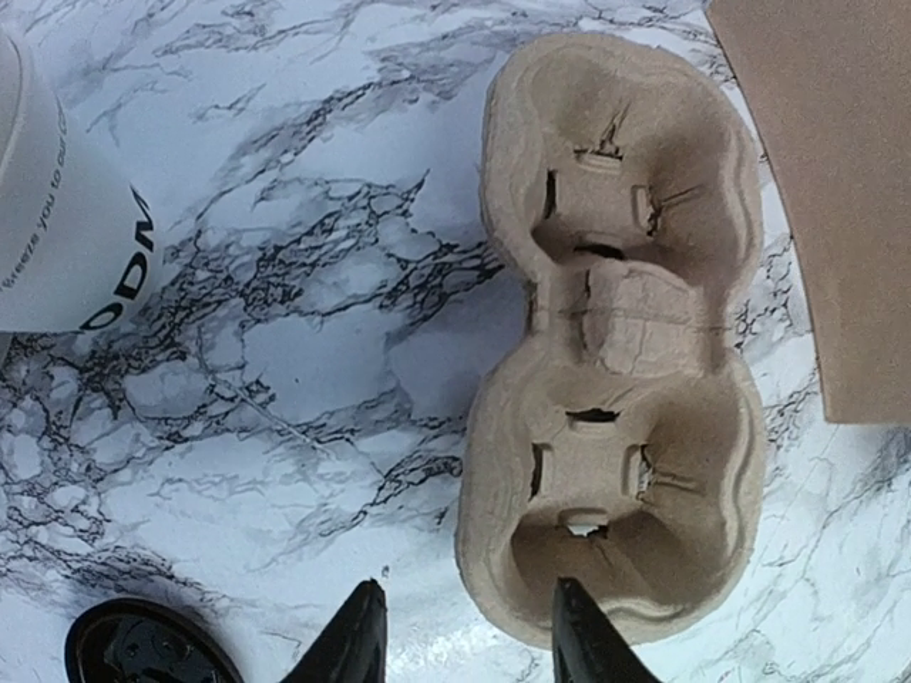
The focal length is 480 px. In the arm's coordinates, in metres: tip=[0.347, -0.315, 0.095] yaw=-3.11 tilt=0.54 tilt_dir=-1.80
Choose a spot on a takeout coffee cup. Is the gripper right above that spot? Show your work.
Takeout coffee cup: at (57, 199)
Spot straight below the gripper: (448, 546)
Gap right in the image ≈ -0.108 m
Gap up in the image ≈ 0.095 m
Image right, in the arm's axes = (cos(yaw), sin(yaw)) = (cos(-3.11), sin(-3.11)) = (-1.000, -0.032)
Image up, in the arm's axes = (-sin(yaw), cos(yaw)) = (0.032, -1.000)
Move = gap right × image right + gap up × image up = -0.108 × (-1.000, -0.032) + 0.095 × (0.032, -1.000) = (0.111, -0.092) m
Target = tip + move = (0.347, -0.315) + (0.111, -0.092) = (0.458, -0.407) m
Length of the move = √(0.111² + (-0.092)²) = 0.144 m
Lined up (within 0.02 m)? 0.144 ≥ 0.02, so no
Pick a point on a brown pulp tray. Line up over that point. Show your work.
Brown pulp tray: at (612, 327)
Spot straight below the gripper: (448, 546)
Gap right in the image ≈ 0.047 m
Gap up in the image ≈ 0.063 m
Image right, in the arm's axes = (cos(yaw), sin(yaw)) = (cos(-3.11), sin(-3.11)) = (-1.000, -0.032)
Image up, in the arm's axes = (-sin(yaw), cos(yaw)) = (0.032, -1.000)
Move = gap right × image right + gap up × image up = 0.047 × (-1.000, -0.032) + 0.063 × (0.032, -1.000) = (-0.045, -0.065) m
Target = tip + move = (0.347, -0.315) + (-0.045, -0.065) = (0.302, -0.380) m
Length of the move = √((-0.045)² + (-0.065)²) = 0.079 m
Already lined up (within 0.02 m)? 0.079 ≥ 0.02, so no
